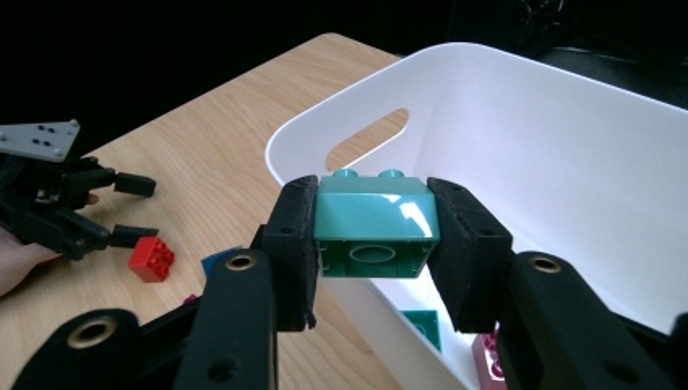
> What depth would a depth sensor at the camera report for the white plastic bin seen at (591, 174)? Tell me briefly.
Along the camera's viewing axis, the white plastic bin seen at (591, 174) is 0.233 m out.
